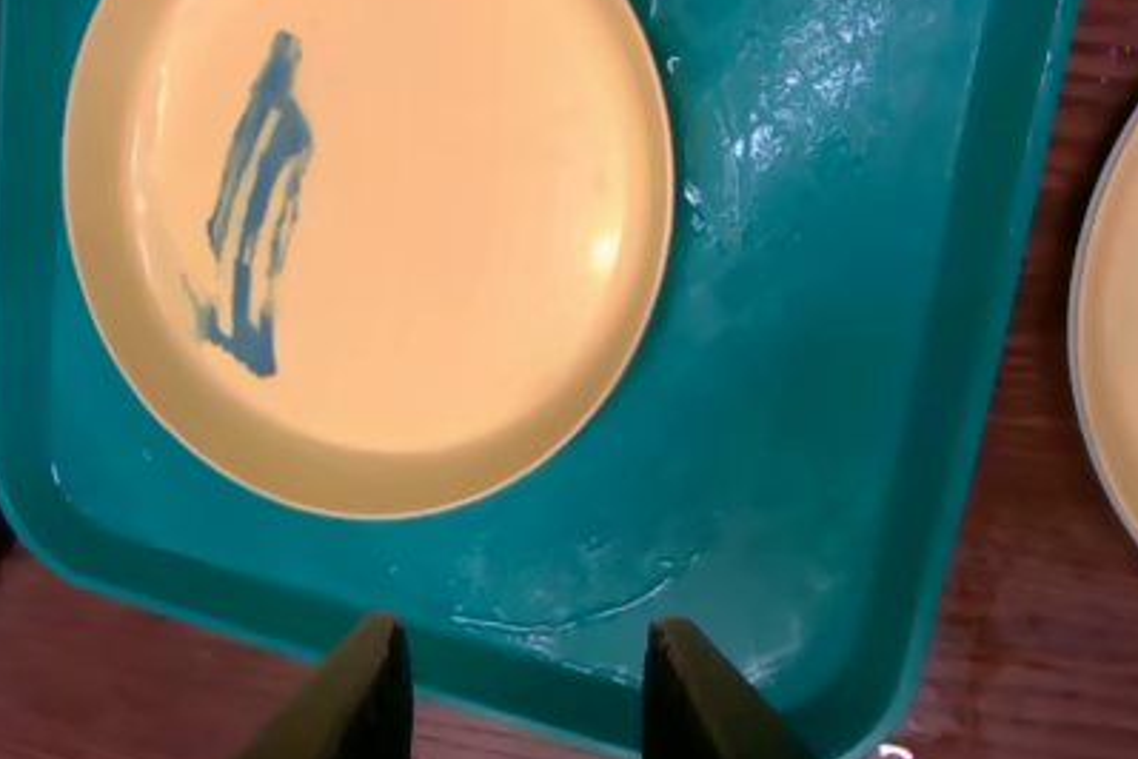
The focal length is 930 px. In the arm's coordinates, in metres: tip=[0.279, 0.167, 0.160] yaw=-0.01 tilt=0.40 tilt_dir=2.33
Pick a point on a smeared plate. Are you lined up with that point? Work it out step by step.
Smeared plate: at (446, 158)
Going straight down, the gripper lands at: (696, 375)
Error right in the image ≈ -0.072 m
Error up in the image ≈ 0.057 m
Image right, in the arm's axes = (cos(yaw), sin(yaw)) = (cos(-0.01), sin(-0.01)) = (1.000, -0.010)
Image up, in the arm's axes = (-sin(yaw), cos(yaw)) = (0.010, 1.000)
Move = error right * image right + error up * image up = -0.072 * (1.000, -0.010) + 0.057 * (0.010, 1.000) = (-0.071, 0.058) m
Goal = tip + move = (0.279, 0.167) + (-0.071, 0.058) = (0.208, 0.225) m
Length of the move = sqrt((-0.071)^2 + 0.058^2) = 0.092 m
Lined up (within 0.02 m)? 0.092 >= 0.02, so no
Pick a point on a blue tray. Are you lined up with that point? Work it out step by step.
Blue tray: at (845, 246)
Going straight down, the gripper lands at: (696, 375)
Error right in the image ≈ 0.036 m
Error up in the image ≈ 0.035 m
Image right, in the arm's axes = (cos(yaw), sin(yaw)) = (cos(-0.01), sin(-0.01)) = (1.000, -0.010)
Image up, in the arm's axes = (-sin(yaw), cos(yaw)) = (0.010, 1.000)
Move = error right * image right + error up * image up = 0.036 * (1.000, -0.010) + 0.035 * (0.010, 1.000) = (0.036, 0.035) m
Goal = tip + move = (0.279, 0.167) + (0.036, 0.035) = (0.315, 0.202) m
Length of the move = sqrt(0.036^2 + 0.035^2) = 0.050 m
Lined up (within 0.02 m)? 0.050 >= 0.02, so no
